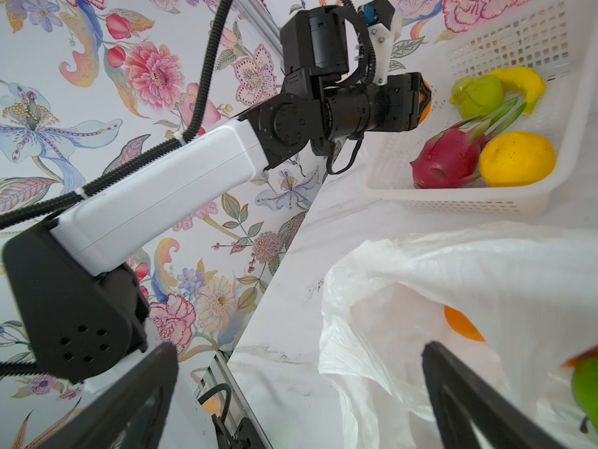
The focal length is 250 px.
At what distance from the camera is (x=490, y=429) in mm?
66

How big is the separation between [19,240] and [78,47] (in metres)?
0.503

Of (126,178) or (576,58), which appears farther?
(576,58)

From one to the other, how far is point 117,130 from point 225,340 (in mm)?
543

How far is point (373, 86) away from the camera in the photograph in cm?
31.5

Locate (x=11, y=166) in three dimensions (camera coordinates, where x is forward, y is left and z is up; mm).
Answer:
(435, 510, 97)

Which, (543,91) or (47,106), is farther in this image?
(47,106)

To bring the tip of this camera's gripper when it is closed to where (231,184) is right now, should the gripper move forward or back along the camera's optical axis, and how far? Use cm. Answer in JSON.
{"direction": "forward", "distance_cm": 14.2}

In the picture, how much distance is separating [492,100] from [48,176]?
0.810 m

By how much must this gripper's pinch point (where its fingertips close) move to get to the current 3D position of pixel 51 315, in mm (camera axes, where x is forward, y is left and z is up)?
(84, 175, -15)

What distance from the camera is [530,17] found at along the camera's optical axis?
0.388 metres

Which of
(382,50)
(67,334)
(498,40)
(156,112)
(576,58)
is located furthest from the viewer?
(156,112)

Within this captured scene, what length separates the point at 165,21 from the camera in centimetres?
53.5

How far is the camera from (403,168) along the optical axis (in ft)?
1.588

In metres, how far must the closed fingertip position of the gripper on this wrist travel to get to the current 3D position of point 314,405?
0.392

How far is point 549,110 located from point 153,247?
2.534 feet

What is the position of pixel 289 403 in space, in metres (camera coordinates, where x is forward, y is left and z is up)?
(0.450, 0.017, -0.289)

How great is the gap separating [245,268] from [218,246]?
100 mm

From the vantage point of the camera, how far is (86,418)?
2.46 inches

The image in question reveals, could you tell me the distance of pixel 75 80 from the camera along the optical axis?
0.467 meters

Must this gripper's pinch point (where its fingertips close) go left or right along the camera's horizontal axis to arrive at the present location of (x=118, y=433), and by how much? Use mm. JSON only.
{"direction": "left", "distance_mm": 46}

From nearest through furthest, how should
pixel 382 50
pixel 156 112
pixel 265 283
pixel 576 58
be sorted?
pixel 382 50 < pixel 576 58 < pixel 156 112 < pixel 265 283

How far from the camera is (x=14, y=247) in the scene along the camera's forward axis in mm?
164

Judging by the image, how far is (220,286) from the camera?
67.3 cm

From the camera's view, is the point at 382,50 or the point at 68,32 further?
the point at 68,32

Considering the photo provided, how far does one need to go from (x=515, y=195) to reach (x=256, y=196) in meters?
0.564

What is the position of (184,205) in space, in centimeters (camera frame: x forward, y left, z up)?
(22.3, 10.3, 1.7)
